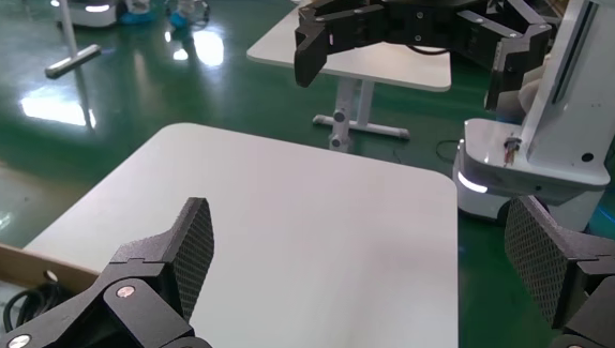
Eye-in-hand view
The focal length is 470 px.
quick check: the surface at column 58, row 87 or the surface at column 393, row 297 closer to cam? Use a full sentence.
Measured from the camera, the closer of the surface at column 58, row 87 and the surface at column 393, row 297 is the surface at column 393, row 297.
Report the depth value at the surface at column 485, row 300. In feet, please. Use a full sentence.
From where the picture was taken, the surface at column 485, row 300 is about 6 feet away.
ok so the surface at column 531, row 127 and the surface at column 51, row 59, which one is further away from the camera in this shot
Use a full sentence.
As for the surface at column 531, row 127 and the surface at column 51, row 59, the farther away is the surface at column 51, row 59.
